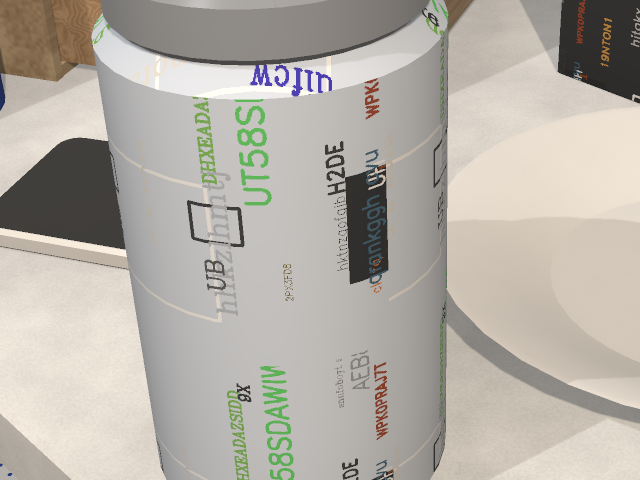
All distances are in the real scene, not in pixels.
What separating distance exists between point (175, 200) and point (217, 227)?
0.011m

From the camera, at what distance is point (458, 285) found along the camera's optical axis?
1.267 ft

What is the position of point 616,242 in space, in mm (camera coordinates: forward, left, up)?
(431, -101, -1)

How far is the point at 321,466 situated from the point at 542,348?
88 mm

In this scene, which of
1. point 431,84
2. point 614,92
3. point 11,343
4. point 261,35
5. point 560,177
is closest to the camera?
point 261,35

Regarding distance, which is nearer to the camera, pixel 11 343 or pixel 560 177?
pixel 11 343

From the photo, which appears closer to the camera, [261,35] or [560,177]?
[261,35]

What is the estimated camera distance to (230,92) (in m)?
0.254

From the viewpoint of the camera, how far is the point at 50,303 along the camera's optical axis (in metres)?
0.424

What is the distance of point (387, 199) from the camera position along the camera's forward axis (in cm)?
27.6

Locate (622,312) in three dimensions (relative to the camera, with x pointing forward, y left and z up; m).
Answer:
(0.397, -0.096, -0.023)

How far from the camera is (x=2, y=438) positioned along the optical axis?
1.276ft

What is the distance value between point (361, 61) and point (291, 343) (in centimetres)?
6.8

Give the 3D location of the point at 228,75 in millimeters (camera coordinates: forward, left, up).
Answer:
(255, 19, 33)

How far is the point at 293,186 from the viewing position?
264 millimetres

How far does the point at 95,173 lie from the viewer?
0.480m

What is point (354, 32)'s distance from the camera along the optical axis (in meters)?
0.254

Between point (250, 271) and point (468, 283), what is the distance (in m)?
0.129

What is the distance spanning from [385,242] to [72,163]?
236 mm

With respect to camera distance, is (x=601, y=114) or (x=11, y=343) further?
(x=601, y=114)

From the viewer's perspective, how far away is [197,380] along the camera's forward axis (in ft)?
0.987

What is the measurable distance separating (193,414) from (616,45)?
28.8 centimetres

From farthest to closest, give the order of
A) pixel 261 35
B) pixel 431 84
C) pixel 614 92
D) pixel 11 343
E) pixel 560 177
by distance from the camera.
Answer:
pixel 614 92
pixel 560 177
pixel 11 343
pixel 431 84
pixel 261 35
